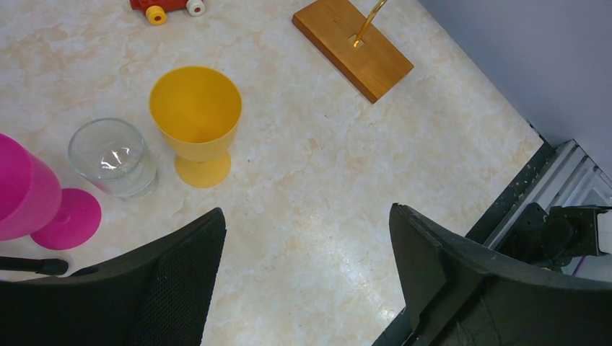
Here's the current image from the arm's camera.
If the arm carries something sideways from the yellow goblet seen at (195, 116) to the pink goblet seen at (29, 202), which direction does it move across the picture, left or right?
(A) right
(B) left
(B) left
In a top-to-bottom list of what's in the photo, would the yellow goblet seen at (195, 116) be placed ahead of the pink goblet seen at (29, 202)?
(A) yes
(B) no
(A) yes
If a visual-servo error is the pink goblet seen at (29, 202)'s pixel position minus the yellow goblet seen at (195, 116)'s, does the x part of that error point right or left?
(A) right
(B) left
(B) left
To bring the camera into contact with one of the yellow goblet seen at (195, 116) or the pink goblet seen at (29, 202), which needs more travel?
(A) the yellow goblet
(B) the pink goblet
(A) the yellow goblet
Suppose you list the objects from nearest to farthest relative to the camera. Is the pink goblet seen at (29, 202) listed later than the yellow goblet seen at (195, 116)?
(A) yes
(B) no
(B) no
